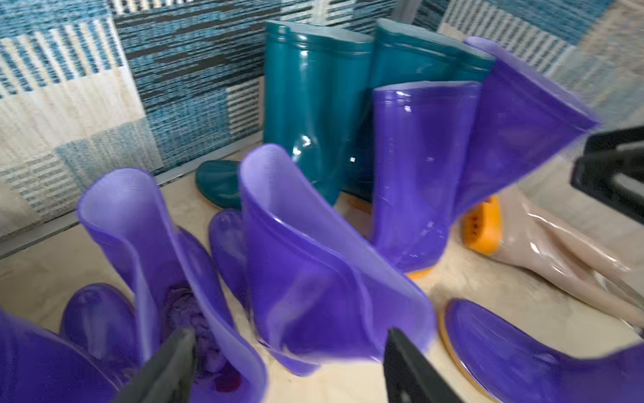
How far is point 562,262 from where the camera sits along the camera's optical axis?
53.8 cm

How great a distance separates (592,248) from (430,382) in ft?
2.157

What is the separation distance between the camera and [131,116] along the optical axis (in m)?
0.402

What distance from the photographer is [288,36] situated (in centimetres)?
33.1

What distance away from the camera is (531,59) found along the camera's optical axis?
52.4 centimetres

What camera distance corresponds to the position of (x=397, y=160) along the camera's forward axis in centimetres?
36.2

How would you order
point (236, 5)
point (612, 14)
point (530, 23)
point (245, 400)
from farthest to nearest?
1. point (530, 23)
2. point (612, 14)
3. point (236, 5)
4. point (245, 400)

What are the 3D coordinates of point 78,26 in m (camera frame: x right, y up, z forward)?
(-0.279, 0.188, 0.289)

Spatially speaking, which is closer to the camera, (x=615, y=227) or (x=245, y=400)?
(x=245, y=400)

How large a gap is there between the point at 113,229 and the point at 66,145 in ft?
1.081

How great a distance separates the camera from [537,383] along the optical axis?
38.3cm

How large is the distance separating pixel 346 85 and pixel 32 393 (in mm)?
362

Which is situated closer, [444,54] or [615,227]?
[444,54]

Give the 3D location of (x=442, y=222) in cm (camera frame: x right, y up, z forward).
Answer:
(16.9, -2.6, 44.1)

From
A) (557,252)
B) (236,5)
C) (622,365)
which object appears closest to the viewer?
(622,365)

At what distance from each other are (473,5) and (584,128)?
35.1 cm

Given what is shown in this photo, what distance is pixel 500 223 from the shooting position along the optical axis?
0.505m

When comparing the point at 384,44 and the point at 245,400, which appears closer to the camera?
the point at 245,400

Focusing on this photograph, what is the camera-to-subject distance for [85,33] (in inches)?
11.75

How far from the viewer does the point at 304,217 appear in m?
0.197

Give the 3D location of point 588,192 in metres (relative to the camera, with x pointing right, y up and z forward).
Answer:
(0.128, 0.005, 0.156)

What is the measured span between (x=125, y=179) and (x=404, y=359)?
0.598 feet

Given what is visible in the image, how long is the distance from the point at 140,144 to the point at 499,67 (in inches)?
20.47
